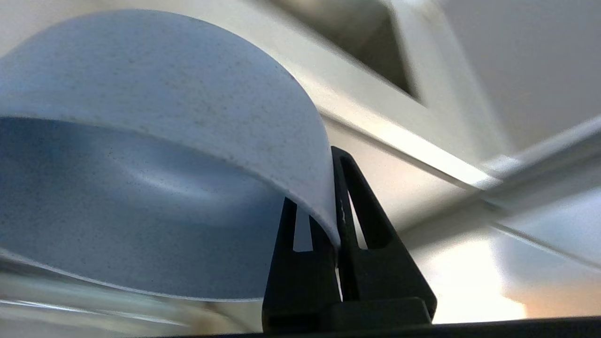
The distance from the camera to pixel (79,158) is 14.4 centimetres.
A string stretched from pixel (24,179) to pixel (195,294) would measure 8.9 centimetres.
Pixel (195,294) appears at a camera distance of 15.3 centimetres.
The straight-line distance between pixel (265,253) and pixel (111,263) is 7.6 centimetres.
Judging by eye, pixel (41,195) is 13.1 centimetres from the camera.
In camera coordinates, pixel (24,179) has a depth of 12.5 centimetres.
The camera depth at pixel (265,253) is 16.0 centimetres.
The distance of pixel (79,158) from pixel (41,195) is about 2.2 centimetres.
